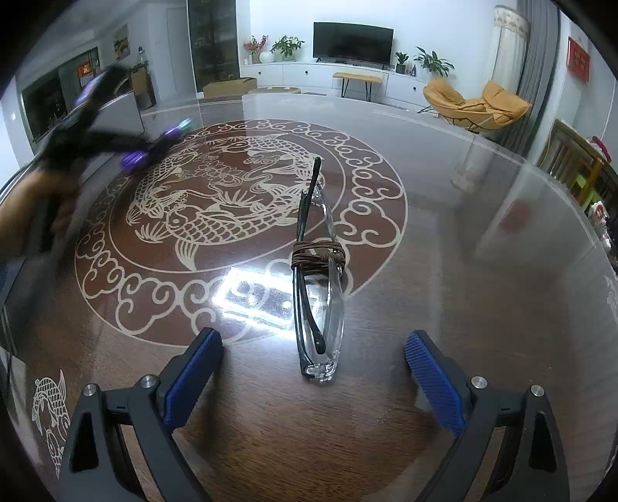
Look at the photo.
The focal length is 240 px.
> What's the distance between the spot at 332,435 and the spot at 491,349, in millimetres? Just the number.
103
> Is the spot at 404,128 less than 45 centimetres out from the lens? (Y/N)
Y
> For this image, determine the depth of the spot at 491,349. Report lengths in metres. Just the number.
0.108
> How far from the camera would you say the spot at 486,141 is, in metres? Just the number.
0.340
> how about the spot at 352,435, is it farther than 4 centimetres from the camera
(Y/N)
Y
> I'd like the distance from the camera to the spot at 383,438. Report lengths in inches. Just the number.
3.3
